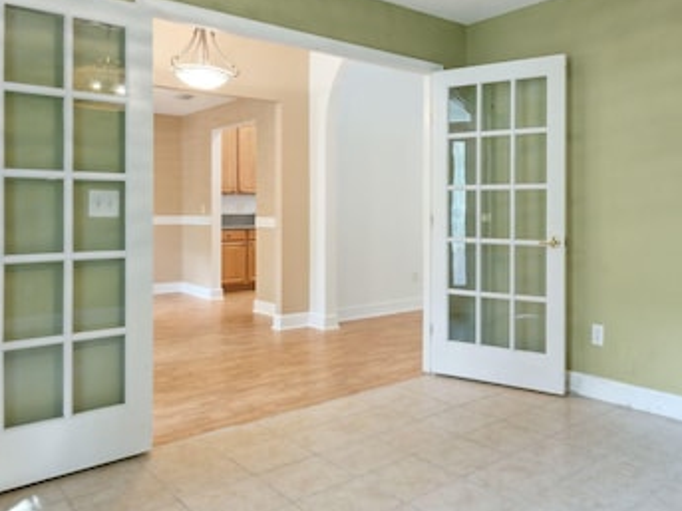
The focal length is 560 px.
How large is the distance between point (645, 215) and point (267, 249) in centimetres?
411

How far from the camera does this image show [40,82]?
103 inches

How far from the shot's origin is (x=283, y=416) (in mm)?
3298

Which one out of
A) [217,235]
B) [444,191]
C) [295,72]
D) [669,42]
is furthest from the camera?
[217,235]

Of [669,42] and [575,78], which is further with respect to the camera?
[575,78]

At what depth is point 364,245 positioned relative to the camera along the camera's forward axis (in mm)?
6261

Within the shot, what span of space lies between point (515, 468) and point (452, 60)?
277 cm

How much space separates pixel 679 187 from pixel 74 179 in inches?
116

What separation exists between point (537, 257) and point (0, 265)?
2.74 metres

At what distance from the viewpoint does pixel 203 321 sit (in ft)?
21.0

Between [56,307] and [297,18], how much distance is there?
1892 mm

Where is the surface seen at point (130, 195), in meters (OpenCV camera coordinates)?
(-0.93, -0.28, 2.79)

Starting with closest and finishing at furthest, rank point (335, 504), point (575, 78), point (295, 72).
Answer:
1. point (335, 504)
2. point (575, 78)
3. point (295, 72)

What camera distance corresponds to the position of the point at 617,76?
3.02 meters

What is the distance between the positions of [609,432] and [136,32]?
2.99 metres

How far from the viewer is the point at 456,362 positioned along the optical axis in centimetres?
383

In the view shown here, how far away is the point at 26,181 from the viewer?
263 centimetres

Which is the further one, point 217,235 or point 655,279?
point 217,235

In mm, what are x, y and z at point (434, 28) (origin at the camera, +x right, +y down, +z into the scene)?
(659, -1588, 3803)

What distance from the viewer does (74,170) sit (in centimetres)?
269

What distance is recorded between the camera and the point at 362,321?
6088 mm

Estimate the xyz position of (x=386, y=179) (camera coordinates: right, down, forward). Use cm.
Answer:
(55, -86, 637)

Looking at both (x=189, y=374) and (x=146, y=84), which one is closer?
(x=146, y=84)
